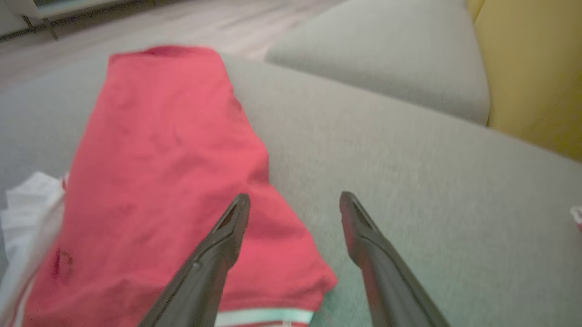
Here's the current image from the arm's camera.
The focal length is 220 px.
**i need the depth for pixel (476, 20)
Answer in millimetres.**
925 mm.

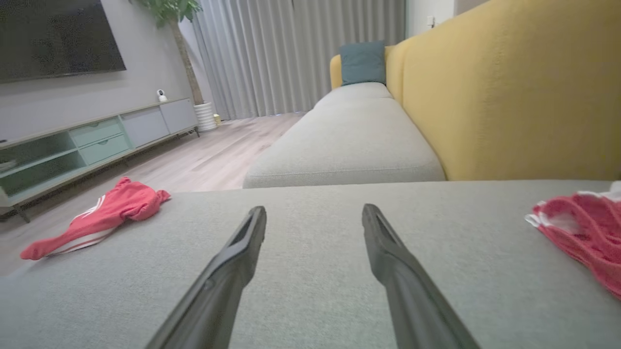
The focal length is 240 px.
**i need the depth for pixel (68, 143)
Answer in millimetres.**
1739 mm.

